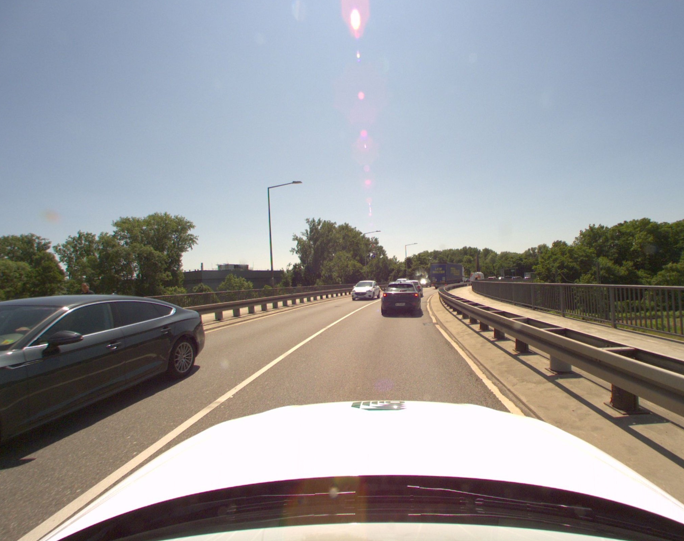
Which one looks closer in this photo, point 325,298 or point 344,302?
point 344,302

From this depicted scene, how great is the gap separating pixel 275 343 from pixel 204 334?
2464 mm

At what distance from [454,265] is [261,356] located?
50.4 meters

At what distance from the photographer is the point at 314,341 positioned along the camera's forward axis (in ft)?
27.1

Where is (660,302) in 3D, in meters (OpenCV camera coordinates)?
(5.99, 0.60, 5.59)

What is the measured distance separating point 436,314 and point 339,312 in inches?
187

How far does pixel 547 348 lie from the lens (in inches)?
159

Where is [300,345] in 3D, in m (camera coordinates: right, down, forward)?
(-0.96, 1.76, 7.87)

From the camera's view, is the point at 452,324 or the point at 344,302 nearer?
the point at 452,324

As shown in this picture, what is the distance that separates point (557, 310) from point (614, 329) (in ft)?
9.52

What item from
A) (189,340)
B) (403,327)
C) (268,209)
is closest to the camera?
(189,340)

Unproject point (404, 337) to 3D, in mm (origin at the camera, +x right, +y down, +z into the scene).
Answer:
(1634, 1721, 8324)

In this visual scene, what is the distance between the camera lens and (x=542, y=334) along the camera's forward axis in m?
4.09

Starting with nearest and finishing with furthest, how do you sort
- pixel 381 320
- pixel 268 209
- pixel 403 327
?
pixel 403 327
pixel 381 320
pixel 268 209

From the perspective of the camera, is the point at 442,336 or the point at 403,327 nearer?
the point at 442,336

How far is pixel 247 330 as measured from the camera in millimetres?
10780

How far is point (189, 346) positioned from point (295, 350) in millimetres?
2237

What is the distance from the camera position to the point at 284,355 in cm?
685

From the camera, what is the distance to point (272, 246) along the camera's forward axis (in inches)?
984

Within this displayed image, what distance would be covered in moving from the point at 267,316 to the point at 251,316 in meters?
0.68

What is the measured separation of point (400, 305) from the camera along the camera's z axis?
13.1 meters

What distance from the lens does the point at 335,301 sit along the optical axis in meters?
24.2

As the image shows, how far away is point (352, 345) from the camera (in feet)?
24.7
